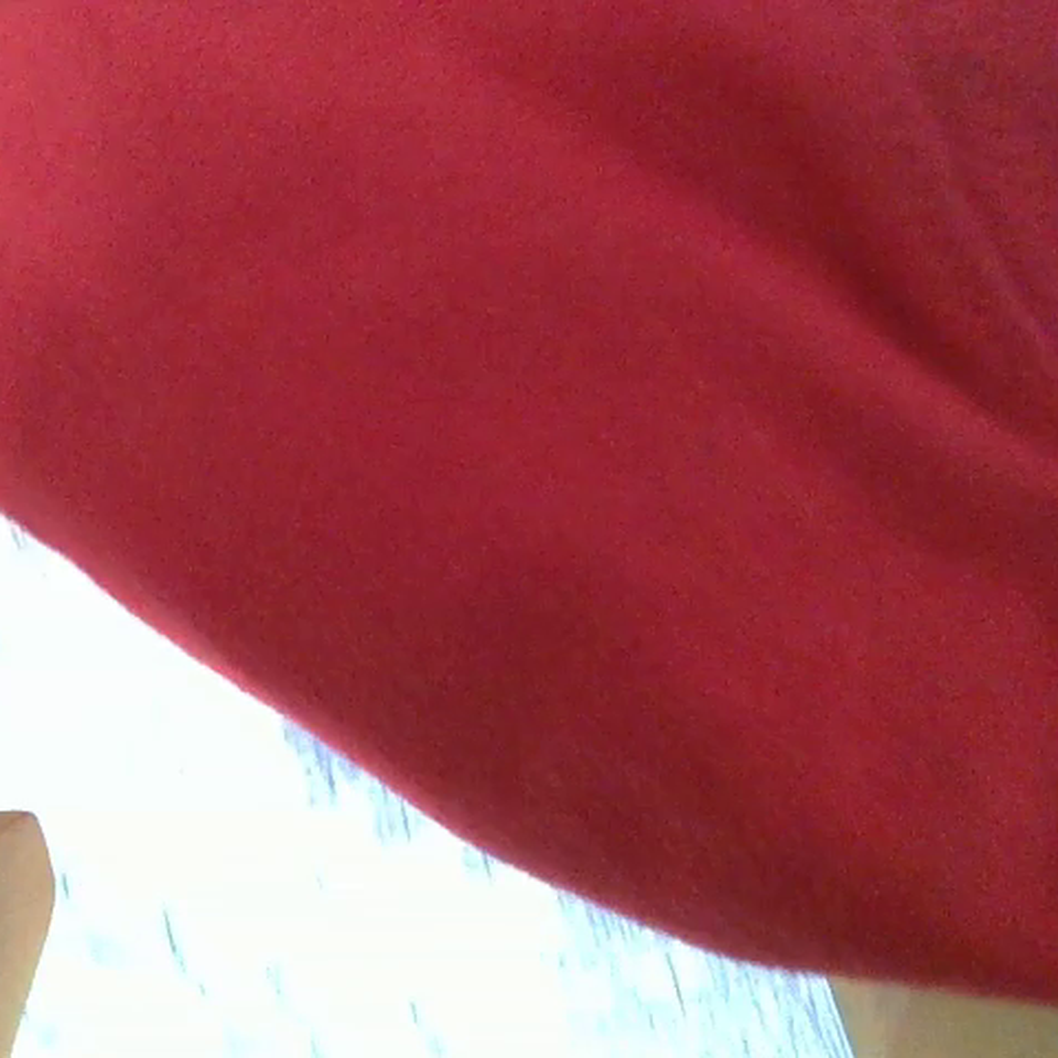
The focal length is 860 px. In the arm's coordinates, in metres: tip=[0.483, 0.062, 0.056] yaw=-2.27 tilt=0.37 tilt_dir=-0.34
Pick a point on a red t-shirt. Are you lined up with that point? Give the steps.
Red t-shirt: at (578, 395)
Spot straight below the gripper: (445, 766)
Offset right in the image: about 0.018 m
Offset up in the image: about 0.050 m
Image right, in the arm's axes = (cos(yaw), sin(yaw)) = (cos(-2.27), sin(-2.27)) = (-0.644, -0.765)
Image up, in the arm's axes = (-sin(yaw), cos(yaw)) = (0.765, -0.644)
Move = offset right * image right + offset up * image up = 0.018 * (-0.644, -0.765) + 0.050 * (0.765, -0.644) = (0.027, -0.046) m
New position = tip + move = (0.483, 0.062) + (0.027, -0.046) = (0.510, 0.016) m
Length of the move = sqrt(0.027^2 + (-0.046)^2) = 0.053 m
Lined up (within 0.02 m)? 0.053 >= 0.02, so no
